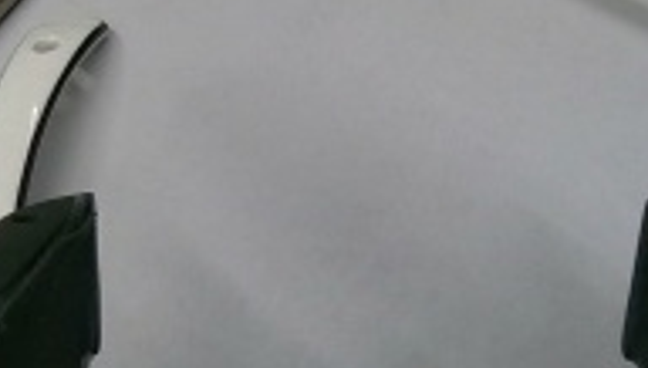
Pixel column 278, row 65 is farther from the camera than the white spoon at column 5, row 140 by 3 cm.
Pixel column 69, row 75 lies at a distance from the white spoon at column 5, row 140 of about 3 cm.
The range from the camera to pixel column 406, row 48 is 18 cm.
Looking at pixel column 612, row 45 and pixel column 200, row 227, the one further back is pixel column 612, row 45.
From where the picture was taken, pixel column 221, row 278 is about 14 cm away.
